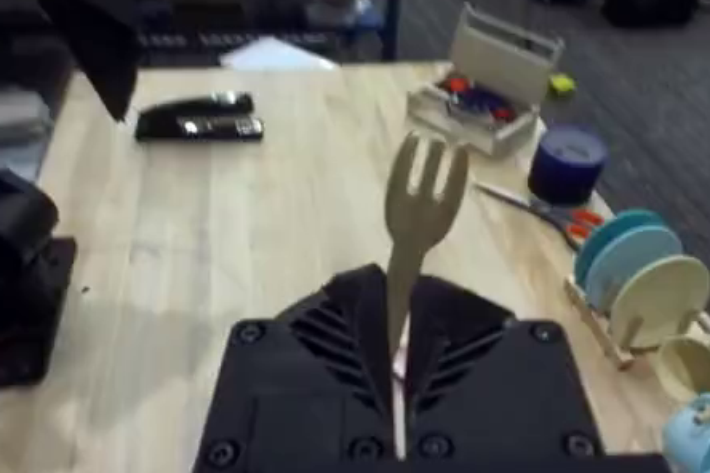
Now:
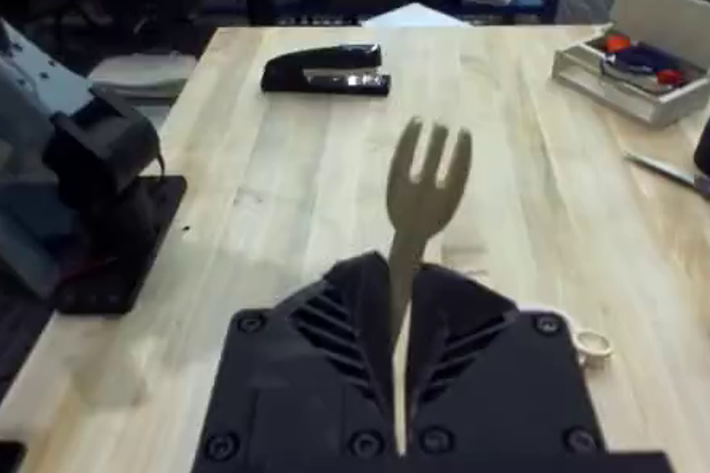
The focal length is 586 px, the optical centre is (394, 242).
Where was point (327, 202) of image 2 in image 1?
[222, 249]
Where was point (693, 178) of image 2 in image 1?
[528, 201]
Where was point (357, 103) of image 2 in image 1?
[233, 149]
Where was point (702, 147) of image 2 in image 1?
[533, 176]
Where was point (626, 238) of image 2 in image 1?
[482, 257]
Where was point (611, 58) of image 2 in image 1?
[454, 98]
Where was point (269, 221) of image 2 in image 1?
[169, 273]
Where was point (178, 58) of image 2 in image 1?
[20, 94]
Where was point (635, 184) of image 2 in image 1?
[485, 210]
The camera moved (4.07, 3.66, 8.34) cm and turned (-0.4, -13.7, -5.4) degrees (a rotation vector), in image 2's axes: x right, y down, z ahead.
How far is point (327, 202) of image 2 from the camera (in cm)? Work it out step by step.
Same point in image 1: (222, 249)
Lens distortion: small
Corrected for the turn = (222, 249) rotated by (0.4, 13.7, 5.4) degrees = (367, 236)
Parallax in x = 367 − 327 = 40 px
Pixels from centre = 367 − 394 = -27 px
Depth = (focal length × move right − pixels from centre × move ahead) / parallax = (586 × 4.07 − (-27) × 8.34) / 40 = (2385.02 − (-225.18)) / 40 = 2610.2 / 40 = 65.3 cm
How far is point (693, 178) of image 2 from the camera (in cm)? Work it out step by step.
Same point in image 1: (528, 201)
Lens distortion: small
Corrected for the turn = (528, 201) rotated by (0.4, 13.7, 5.4) degrees = (691, 214)
Parallax in y = 214 − 178 = 36 px
Pixels from centre = 214 − 242 = -28 px
Depth = (focal length × move down − pixels from centre × move ahead) / parallax = (586 × 3.66 − (-28) × 8.34) / 36 = (2144.76 − (-233.52)) / 36 = 2378.28 / 36 = 66.1 cm
